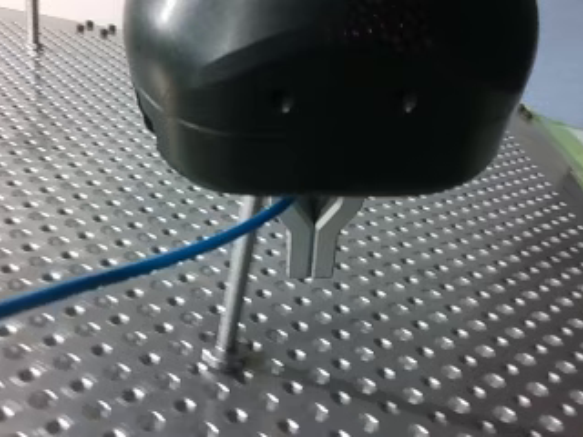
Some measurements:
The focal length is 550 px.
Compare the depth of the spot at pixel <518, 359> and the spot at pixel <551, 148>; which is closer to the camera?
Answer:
the spot at pixel <518, 359>
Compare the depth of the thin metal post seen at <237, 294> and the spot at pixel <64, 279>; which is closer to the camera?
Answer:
the thin metal post seen at <237, 294>
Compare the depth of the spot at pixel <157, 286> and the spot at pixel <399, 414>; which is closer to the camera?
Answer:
the spot at pixel <399, 414>
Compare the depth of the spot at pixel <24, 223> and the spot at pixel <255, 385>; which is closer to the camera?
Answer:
the spot at pixel <255, 385>
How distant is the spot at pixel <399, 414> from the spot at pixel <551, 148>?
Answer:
46.0 cm
